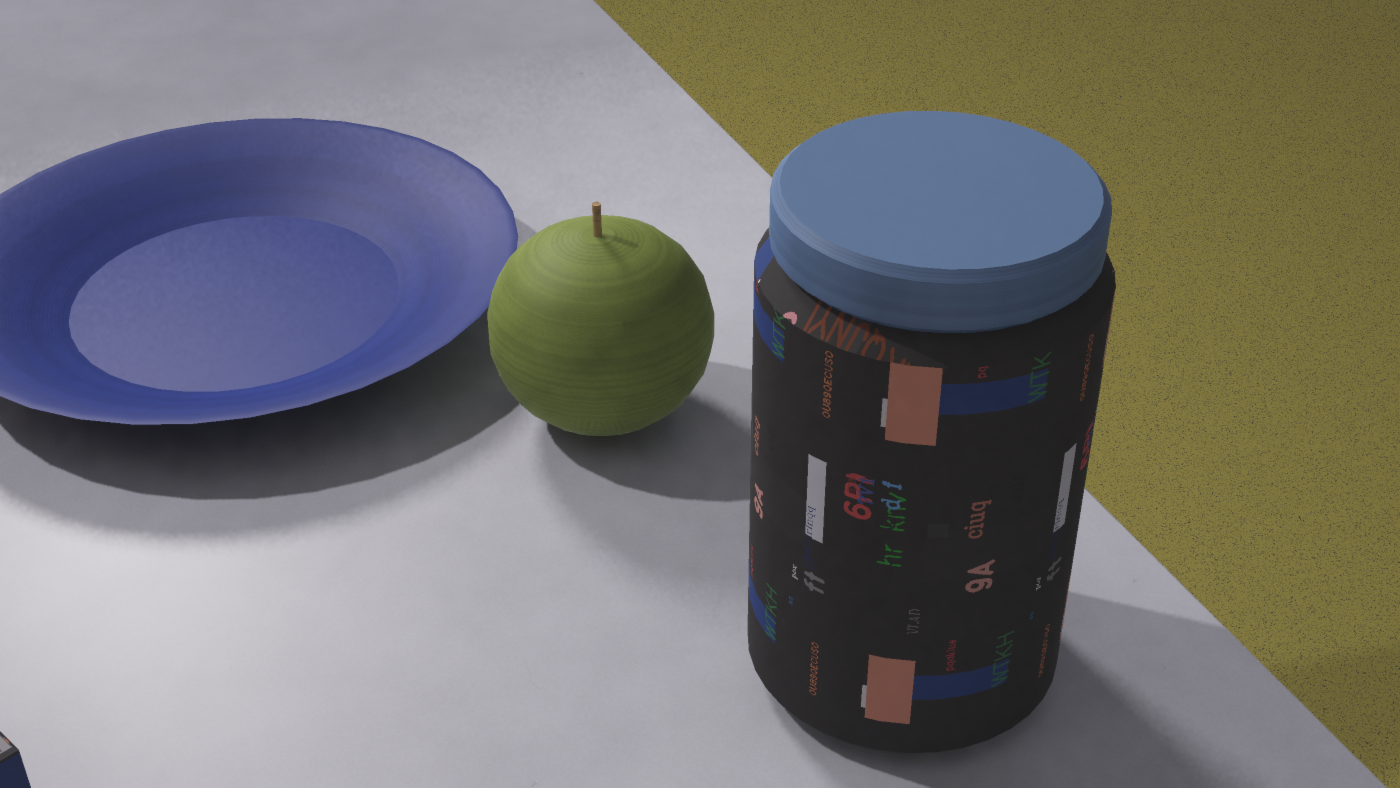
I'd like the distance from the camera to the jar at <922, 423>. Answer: About 36.8 centimeters
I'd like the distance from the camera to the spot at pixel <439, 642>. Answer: About 46.4 centimeters
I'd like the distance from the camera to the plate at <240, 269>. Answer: About 60.3 centimeters
